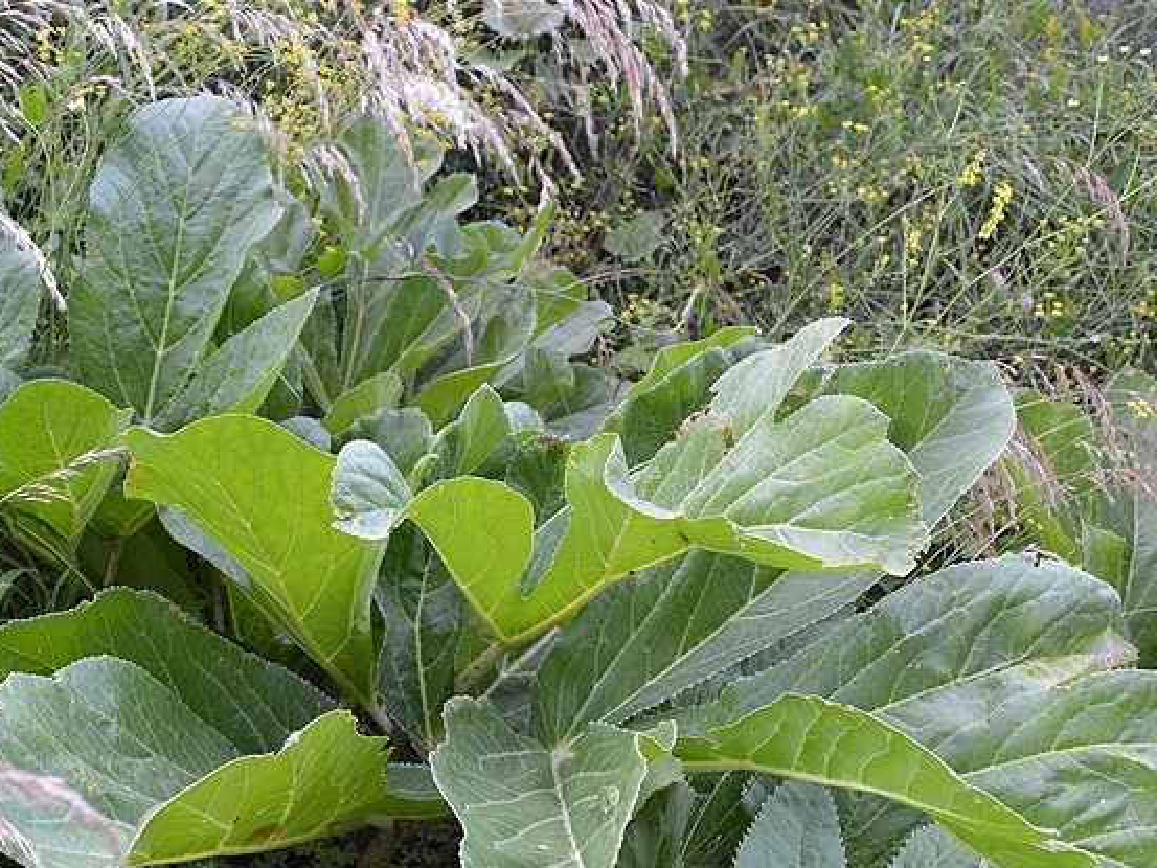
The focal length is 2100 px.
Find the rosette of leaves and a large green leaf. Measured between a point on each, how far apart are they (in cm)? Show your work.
Rosette of leaves: pixel (134, 295), depth ≈ 150.8 cm
Large green leaf: pixel (670, 515), depth ≈ 112.6 cm
Offset in the image plane ≈ 37.7 cm
Depth offset = 150.8 − 112.6 = 38.2 cm
Straight-line distance = √(offset in the image plane² + depth offset²) = √(37.7² + 38.2²) = 53.7 cm
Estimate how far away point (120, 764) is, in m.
1.223
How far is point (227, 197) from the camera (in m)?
1.517
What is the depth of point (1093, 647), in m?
1.277
